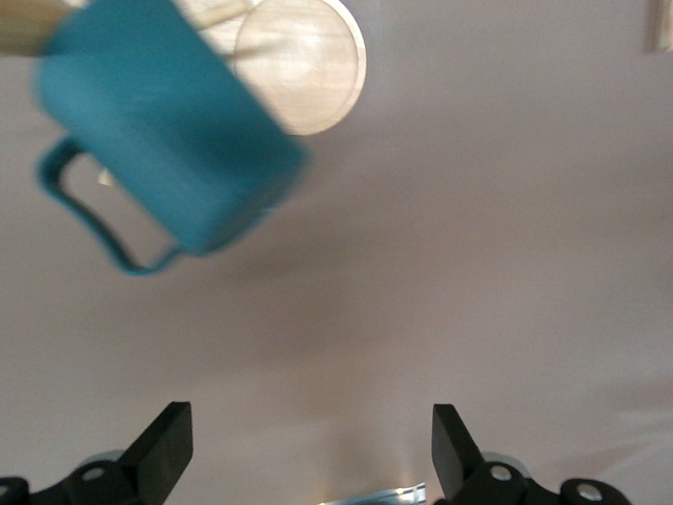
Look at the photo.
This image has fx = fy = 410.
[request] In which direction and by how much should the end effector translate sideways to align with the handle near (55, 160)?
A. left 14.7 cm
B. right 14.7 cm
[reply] A
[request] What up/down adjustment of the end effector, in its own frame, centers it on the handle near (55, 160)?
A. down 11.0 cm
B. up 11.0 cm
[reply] B
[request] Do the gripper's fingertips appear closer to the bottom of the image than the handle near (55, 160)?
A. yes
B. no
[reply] A
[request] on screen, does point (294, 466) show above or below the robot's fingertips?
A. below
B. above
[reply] A
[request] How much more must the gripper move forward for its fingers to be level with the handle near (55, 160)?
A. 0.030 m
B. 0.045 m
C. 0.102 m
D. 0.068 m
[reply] D
